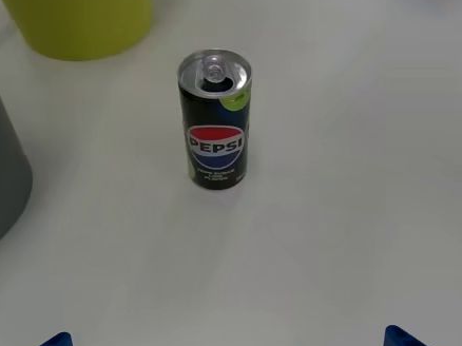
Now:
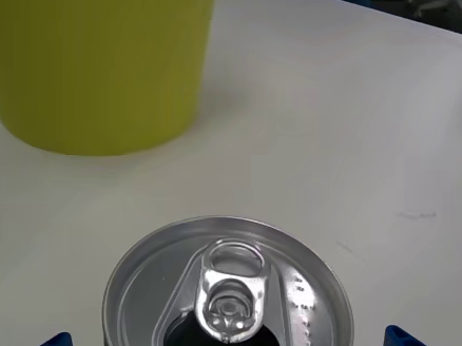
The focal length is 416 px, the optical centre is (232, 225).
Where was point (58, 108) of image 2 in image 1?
[80, 29]
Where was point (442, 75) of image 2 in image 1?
out of view
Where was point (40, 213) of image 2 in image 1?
[94, 94]
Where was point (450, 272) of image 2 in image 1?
[324, 72]
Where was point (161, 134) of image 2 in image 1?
[141, 32]
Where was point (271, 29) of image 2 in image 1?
out of view
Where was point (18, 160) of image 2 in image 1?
[63, 69]
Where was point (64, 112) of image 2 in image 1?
[84, 31]
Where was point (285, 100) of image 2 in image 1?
out of view
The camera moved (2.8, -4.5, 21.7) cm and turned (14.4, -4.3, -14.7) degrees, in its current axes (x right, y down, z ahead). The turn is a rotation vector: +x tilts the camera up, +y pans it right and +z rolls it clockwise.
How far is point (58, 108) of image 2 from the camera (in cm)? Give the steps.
In image 1: (80, 29)
Lens distortion: small
Corrected for the turn = (80, 29) rotated by (-14.4, 4.3, 14.7) degrees = (162, 123)
Shift in x = 162 − 58 = 104 px
Pixels from centre = 162 − 232 = -70 px
Depth = (focal length × move right − pixels from centre × move ahead) / shift = (416 × 2.8 − (-70) × 21.7) / 104 = (1164.8 − (-1519)) / 104 = 2683.8 / 104 = 25.8 cm
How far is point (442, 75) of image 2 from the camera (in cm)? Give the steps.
In image 1: out of view, so can't triangulate
Estimated depth ≈ 47.8 cm
